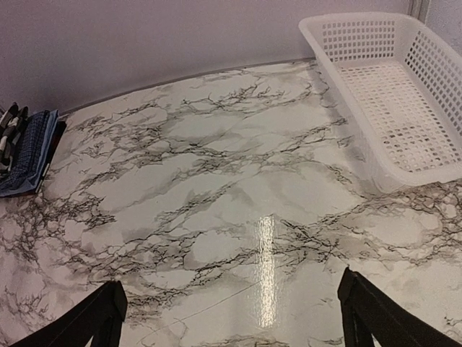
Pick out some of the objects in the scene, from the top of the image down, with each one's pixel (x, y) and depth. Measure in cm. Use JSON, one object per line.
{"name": "white plastic basket", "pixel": [395, 82], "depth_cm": 37.7}
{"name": "dark blue folded cloth", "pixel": [29, 148], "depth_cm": 44.5}
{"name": "dark blue folded cloth", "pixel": [33, 178], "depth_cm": 44.5}

